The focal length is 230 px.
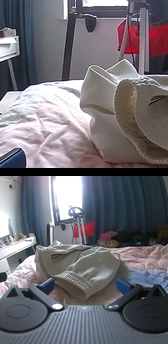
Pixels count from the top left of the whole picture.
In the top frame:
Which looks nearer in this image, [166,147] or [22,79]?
[166,147]

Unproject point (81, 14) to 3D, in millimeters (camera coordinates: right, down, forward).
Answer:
(-24, -588, 1857)

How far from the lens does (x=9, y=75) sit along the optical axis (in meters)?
1.878

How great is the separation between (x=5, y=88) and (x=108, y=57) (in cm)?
92.8

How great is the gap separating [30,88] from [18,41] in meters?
1.196

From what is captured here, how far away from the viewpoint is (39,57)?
1.972 metres

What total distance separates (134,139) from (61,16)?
1650 mm

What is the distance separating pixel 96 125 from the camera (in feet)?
1.489

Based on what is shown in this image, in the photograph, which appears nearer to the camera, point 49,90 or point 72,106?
point 72,106

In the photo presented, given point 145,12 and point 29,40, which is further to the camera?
point 29,40

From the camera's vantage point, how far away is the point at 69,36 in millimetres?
1109

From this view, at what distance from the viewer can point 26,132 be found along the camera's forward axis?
476 millimetres

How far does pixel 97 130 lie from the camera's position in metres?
0.446

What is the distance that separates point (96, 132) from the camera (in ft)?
1.462

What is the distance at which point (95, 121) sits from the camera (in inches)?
18.09

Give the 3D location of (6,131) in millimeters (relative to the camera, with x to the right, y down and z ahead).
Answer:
(-178, 104, 486)
